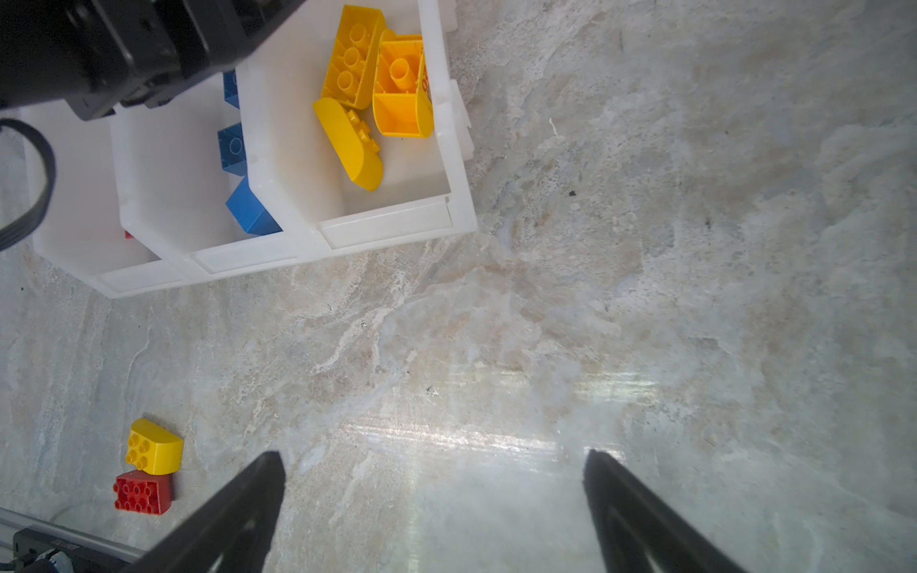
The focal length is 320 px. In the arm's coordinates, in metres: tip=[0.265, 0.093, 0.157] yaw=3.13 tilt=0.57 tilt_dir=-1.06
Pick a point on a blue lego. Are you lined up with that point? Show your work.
Blue lego: pixel (230, 136)
Where the gripper would land: (493, 362)
Offset right in the image ~ -0.214 m
Offset up in the image ~ 0.173 m
Image right, in the arm's axes = (cos(yaw), sin(yaw)) = (cos(3.13), sin(3.13)) = (-1.000, 0.012)
Image up, in the arm's axes = (-sin(yaw), cos(yaw)) = (-0.012, -1.000)
Move = offset right * image right + offset up * image up = -0.214 * (-1.000, 0.012) + 0.173 * (-0.012, -1.000) = (0.212, -0.176) m
New position = tip + move = (0.265, 0.093) + (0.212, -0.176) = (0.477, -0.083) m
Length of the move = sqrt(0.212**2 + (-0.176)**2) = 0.276 m
Lined up (within 0.02 m)? 0.276 >= 0.02, so no
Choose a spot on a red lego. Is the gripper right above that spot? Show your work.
Red lego: pixel (144, 492)
Where the gripper would land: (493, 362)
Offset right in the image ~ -0.343 m
Offset up in the image ~ -0.137 m
Image right, in the arm's axes = (cos(yaw), sin(yaw)) = (cos(3.13), sin(3.13)) = (-1.000, 0.012)
Image up, in the arm's axes = (-sin(yaw), cos(yaw)) = (-0.012, -1.000)
Move = offset right * image right + offset up * image up = -0.343 * (-1.000, 0.012) + (-0.137) * (-0.012, -1.000) = (0.345, 0.133) m
New position = tip + move = (0.265, 0.093) + (0.345, 0.133) = (0.610, 0.226) m
Length of the move = sqrt(0.345**2 + 0.133**2) = 0.370 m
Lined up (within 0.02 m)? 0.370 >= 0.02, so no
